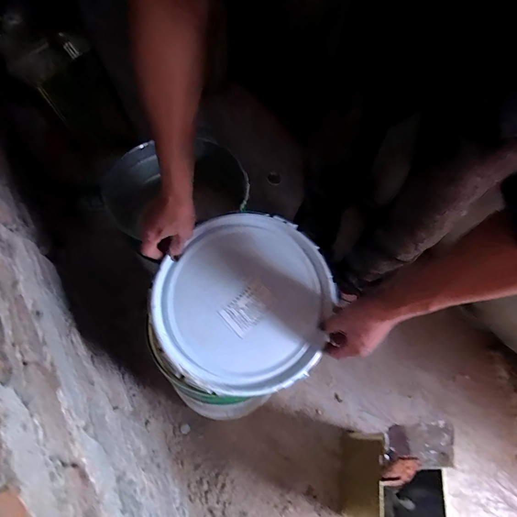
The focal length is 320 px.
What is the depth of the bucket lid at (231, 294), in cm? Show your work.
Endpoints: (148, 303), (336, 302)
Actual size ≈ 31.1 cm
Size in pixels = √((336 - 148)² + (303 - 302)²) = 188 px
Depth = focal length · actual size / size in pixels = 320 · 31.1 / 188 = 52.9 cm
